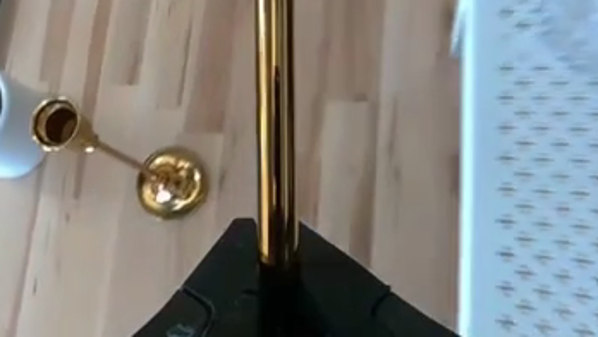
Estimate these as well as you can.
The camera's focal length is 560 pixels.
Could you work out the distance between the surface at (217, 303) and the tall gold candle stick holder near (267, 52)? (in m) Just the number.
0.038

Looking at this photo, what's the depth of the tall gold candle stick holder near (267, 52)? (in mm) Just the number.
85

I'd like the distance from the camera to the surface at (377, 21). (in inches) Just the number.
20.0

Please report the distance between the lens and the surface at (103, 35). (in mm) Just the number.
547

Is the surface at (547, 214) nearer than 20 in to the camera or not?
yes

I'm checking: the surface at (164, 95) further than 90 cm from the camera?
no

